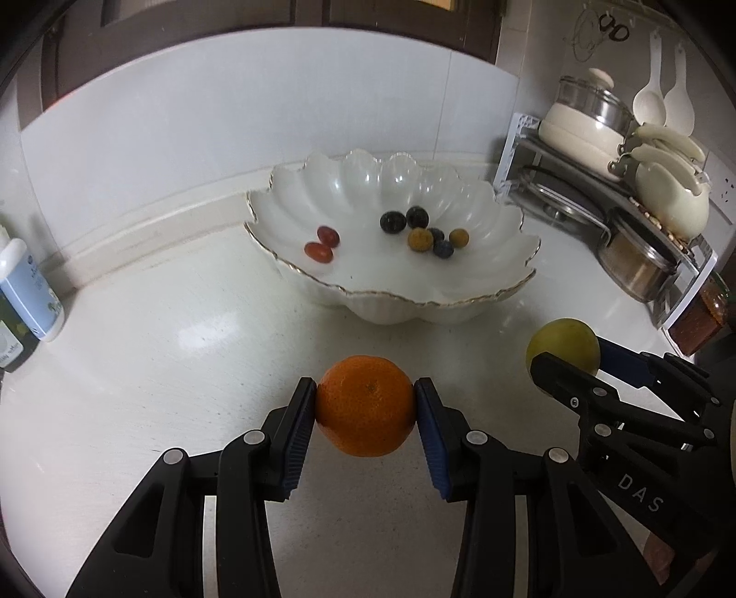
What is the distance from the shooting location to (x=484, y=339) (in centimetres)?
23.6

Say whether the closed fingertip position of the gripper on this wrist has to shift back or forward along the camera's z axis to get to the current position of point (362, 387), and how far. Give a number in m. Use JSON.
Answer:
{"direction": "back", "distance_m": 0.024}

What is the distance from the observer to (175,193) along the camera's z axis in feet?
0.880

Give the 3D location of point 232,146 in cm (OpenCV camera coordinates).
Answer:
(-15.7, -19.7, 26.7)

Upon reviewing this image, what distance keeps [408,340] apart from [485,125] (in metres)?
0.444

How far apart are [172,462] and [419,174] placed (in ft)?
1.270

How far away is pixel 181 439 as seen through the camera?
0.511ft

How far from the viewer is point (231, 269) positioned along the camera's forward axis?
0.895 feet

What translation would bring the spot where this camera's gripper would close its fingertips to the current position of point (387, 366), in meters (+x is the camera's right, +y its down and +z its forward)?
(0.009, -0.012, -0.014)

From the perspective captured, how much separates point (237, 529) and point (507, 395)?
21.3 centimetres

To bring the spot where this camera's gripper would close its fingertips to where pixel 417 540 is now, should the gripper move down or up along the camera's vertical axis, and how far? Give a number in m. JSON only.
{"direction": "down", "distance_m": 0.104}

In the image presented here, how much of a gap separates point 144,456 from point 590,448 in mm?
259

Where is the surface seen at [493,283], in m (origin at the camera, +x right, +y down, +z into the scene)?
(0.117, -0.026, 0.241)

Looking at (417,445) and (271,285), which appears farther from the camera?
(271,285)

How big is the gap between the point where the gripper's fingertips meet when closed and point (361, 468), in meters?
0.071

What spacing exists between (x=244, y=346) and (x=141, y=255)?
8.86 inches

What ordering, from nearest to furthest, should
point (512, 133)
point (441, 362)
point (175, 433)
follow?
point (175, 433) < point (441, 362) < point (512, 133)

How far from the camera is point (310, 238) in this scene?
0.293 meters

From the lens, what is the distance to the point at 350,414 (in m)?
0.101

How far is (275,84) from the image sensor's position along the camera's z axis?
234mm

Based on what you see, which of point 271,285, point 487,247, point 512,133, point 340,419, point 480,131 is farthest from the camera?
point 480,131

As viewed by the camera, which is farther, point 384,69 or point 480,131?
point 480,131

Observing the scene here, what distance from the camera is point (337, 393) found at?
0.348 feet

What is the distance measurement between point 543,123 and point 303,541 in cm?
60.8

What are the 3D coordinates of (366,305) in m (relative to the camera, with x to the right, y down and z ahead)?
(0.001, -0.004, 0.178)

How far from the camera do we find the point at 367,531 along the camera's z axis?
0.133 metres
